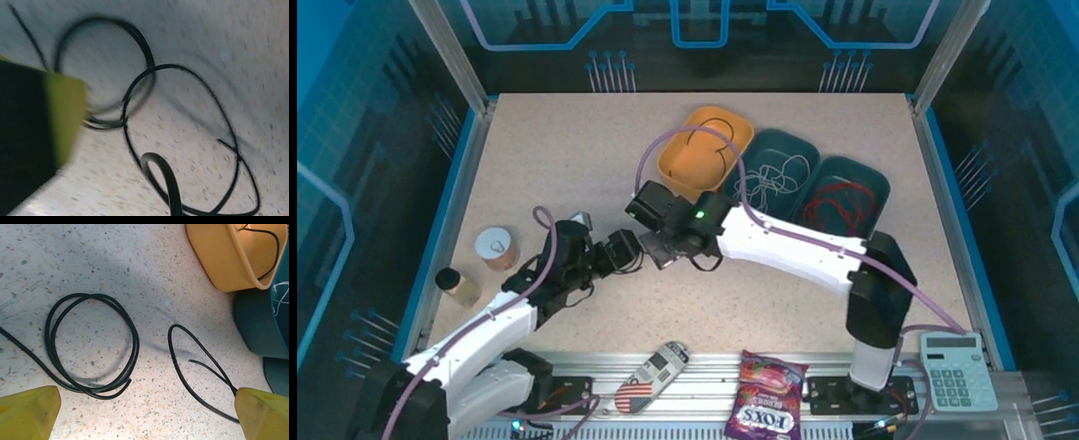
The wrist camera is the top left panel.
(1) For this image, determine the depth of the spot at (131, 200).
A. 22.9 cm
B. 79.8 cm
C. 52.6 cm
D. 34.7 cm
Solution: A
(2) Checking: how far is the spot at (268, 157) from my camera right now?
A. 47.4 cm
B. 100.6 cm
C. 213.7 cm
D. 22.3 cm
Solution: D
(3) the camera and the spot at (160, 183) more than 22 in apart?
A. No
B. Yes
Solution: A
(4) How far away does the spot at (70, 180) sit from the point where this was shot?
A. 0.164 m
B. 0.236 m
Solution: B
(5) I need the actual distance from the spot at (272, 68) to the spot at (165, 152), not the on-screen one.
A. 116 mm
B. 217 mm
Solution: A
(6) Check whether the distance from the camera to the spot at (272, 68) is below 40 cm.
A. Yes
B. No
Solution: A
